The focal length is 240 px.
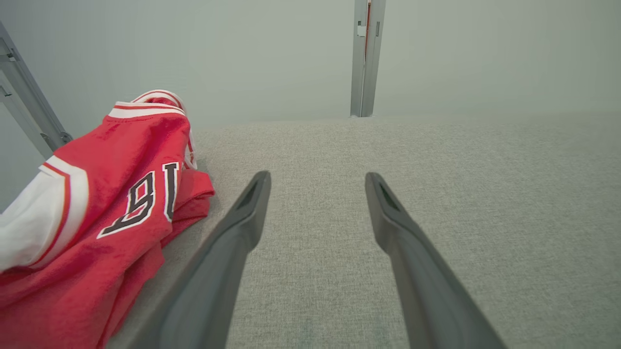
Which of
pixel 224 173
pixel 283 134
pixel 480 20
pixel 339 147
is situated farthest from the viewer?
pixel 480 20

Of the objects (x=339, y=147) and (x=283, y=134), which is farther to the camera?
(x=283, y=134)

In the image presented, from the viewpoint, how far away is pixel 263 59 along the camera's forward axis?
2.160 ft

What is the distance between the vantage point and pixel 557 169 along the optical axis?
0.28 metres

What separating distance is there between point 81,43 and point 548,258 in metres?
1.03

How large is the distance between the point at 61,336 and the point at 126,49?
0.76m

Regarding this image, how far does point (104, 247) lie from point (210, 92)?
650 mm

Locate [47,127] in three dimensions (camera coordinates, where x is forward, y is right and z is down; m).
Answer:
(0.740, -0.869, -0.132)

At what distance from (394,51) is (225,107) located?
0.52 metres

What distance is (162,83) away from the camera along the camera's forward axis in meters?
0.69

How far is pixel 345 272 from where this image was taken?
0.19 metres

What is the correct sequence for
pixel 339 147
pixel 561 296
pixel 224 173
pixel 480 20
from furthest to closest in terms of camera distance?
pixel 480 20, pixel 339 147, pixel 224 173, pixel 561 296

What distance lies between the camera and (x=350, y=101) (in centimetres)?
73.2

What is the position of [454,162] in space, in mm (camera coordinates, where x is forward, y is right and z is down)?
(295, 182, -6)

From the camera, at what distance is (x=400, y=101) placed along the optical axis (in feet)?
2.40

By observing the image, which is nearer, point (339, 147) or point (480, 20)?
point (339, 147)

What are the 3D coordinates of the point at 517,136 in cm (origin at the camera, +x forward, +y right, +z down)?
(34.7, 31.4, -4.6)

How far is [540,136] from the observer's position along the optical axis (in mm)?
345

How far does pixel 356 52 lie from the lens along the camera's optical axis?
652 millimetres

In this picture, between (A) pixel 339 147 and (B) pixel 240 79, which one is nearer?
(A) pixel 339 147

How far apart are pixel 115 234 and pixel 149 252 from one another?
0.098 ft

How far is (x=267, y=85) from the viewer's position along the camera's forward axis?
69.9 centimetres

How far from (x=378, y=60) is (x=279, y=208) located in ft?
1.92
